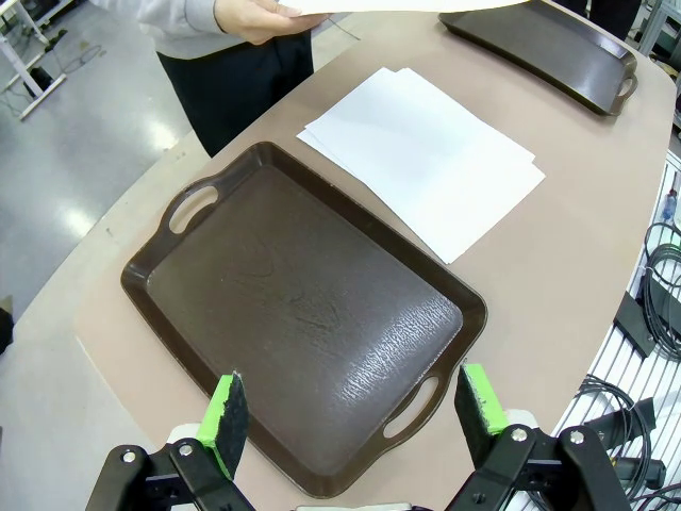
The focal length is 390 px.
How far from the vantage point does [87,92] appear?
6.904 feet

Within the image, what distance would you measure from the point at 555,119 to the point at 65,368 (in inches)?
75.79

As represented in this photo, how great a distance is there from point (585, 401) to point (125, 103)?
2.575 m

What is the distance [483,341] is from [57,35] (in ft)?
13.952

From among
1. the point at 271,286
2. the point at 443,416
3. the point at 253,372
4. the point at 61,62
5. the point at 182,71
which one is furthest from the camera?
the point at 61,62

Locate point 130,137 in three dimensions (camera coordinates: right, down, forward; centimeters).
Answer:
(-117.5, -69.1, 185.2)

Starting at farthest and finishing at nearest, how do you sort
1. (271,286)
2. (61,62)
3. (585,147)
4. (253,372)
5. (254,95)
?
(61,62), (254,95), (585,147), (271,286), (253,372)

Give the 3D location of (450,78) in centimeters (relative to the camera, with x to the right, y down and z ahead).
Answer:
(18.9, -31.4, 59.1)

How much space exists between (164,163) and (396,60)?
1499 mm

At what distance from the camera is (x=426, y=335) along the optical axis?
0.433 meters

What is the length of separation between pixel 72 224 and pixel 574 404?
216.0cm

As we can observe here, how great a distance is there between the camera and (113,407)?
1.283 m

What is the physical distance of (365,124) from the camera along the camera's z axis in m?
0.560

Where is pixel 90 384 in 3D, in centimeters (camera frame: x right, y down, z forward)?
(-105.3, 52.0, 132.3)

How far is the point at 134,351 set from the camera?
0.455 metres

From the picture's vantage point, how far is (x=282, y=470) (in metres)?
0.366

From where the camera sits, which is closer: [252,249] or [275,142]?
[252,249]

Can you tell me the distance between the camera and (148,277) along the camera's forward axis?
1.594 ft

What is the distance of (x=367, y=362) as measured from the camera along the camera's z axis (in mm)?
426

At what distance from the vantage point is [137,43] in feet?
7.399

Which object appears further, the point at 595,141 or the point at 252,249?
the point at 595,141

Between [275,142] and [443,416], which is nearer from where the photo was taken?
[443,416]

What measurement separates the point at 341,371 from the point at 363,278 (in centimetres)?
11.4
